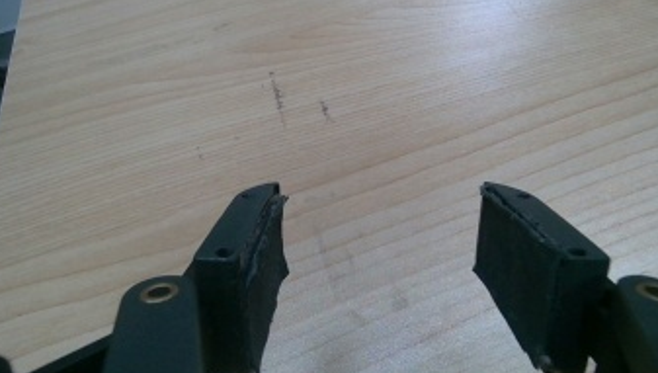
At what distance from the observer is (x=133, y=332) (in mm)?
62

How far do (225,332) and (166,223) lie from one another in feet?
0.392

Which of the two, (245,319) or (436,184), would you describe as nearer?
(245,319)

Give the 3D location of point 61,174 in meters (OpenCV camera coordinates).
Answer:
(-0.130, -0.006, 0.207)

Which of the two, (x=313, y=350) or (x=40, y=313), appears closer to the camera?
(x=313, y=350)

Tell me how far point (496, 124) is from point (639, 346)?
0.148 metres

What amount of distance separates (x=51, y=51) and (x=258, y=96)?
14.9 cm

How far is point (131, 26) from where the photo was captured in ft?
0.887

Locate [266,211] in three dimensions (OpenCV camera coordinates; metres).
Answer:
(-0.014, 0.006, 0.094)

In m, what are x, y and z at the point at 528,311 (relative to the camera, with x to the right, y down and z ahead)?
(0.038, 0.024, 0.079)

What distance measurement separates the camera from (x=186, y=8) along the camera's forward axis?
27.4cm

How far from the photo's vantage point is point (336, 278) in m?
0.160

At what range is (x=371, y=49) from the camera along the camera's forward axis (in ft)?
0.754

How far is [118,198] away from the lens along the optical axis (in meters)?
0.194

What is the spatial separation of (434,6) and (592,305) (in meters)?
0.215

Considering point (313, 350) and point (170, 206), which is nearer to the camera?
point (313, 350)

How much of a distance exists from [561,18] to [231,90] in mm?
182

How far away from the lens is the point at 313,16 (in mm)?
253

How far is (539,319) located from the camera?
0.075 metres

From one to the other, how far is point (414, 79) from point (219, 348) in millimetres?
172

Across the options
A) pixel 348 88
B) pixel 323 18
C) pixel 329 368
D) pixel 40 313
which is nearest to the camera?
pixel 329 368

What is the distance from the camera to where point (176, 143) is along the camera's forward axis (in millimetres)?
209

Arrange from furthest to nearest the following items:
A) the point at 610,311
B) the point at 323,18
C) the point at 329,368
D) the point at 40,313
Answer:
1. the point at 323,18
2. the point at 40,313
3. the point at 329,368
4. the point at 610,311
